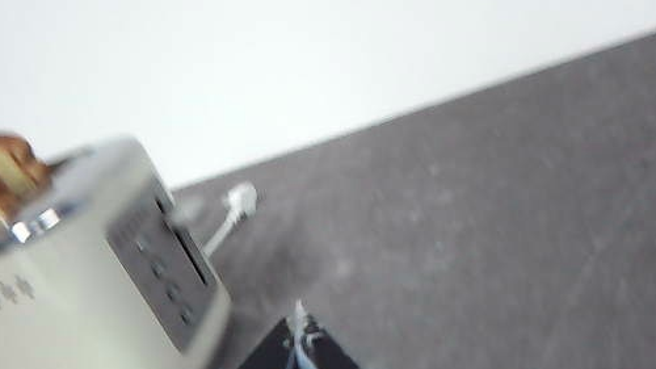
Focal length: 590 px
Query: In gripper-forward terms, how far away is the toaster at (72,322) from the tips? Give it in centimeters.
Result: 21.5
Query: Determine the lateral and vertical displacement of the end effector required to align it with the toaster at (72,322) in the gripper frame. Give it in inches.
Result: 5.6 left; 5.0 down
